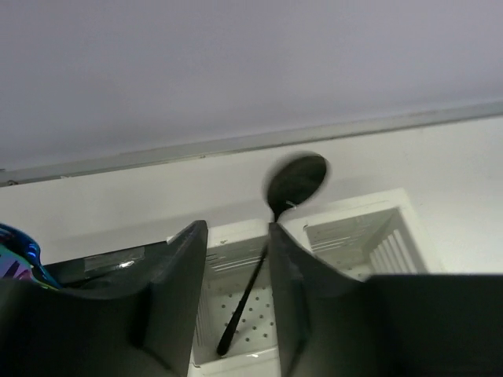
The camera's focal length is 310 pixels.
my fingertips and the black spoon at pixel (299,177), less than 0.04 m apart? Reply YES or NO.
NO.
